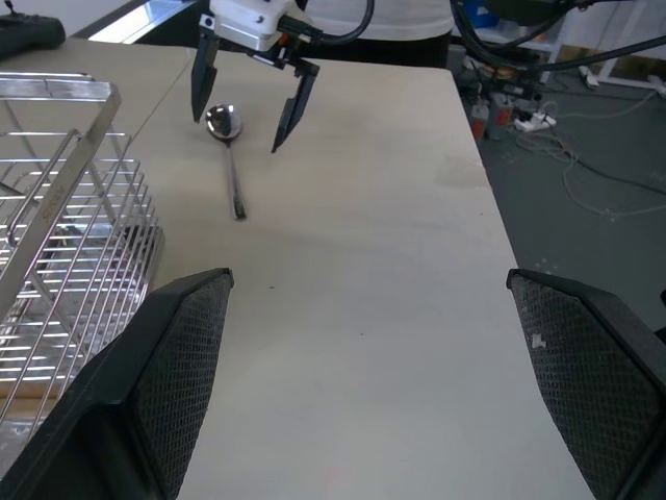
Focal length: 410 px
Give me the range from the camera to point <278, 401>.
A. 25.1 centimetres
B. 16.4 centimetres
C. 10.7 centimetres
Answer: A
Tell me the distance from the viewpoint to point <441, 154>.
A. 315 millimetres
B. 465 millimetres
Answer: B
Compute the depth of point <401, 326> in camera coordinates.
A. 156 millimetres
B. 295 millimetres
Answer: B
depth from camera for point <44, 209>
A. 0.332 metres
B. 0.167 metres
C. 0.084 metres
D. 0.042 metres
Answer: B
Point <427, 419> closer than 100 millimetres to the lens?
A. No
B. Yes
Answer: A
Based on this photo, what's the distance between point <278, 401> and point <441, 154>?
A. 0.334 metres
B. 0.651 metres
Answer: A
